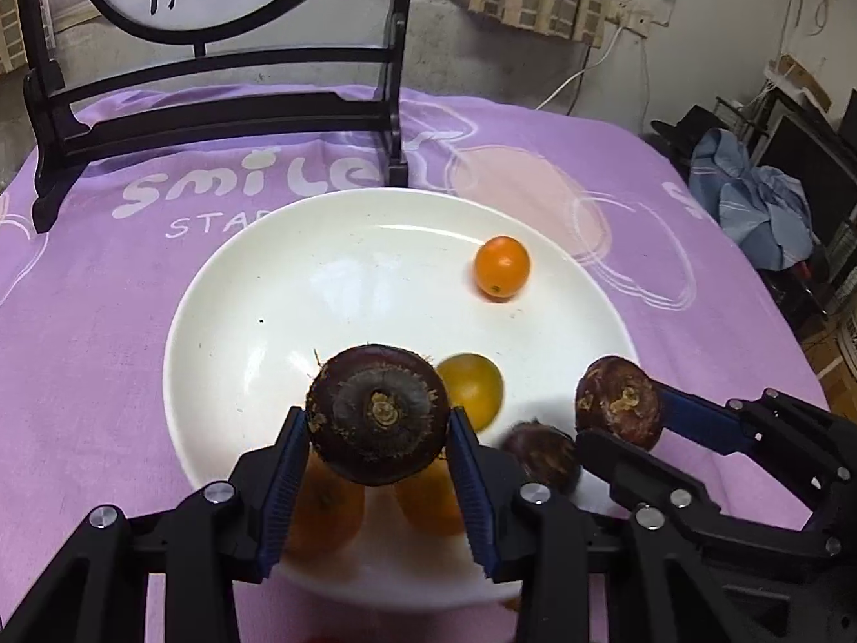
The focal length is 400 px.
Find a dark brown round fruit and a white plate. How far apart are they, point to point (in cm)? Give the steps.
Dark brown round fruit: pixel (375, 401), depth ≈ 11.1 cm
White plate: pixel (333, 272), depth ≈ 25.0 cm
Offset across the image ≈ 6.0 cm
Depth offset = 25.0 - 11.1 = 13.9 cm
Distance = √(offset across the image² + depth offset²) = √(6.0² + 13.9²) = 15.1 cm
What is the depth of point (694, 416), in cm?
11.7
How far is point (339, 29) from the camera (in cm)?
74.6
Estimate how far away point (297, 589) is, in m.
0.14
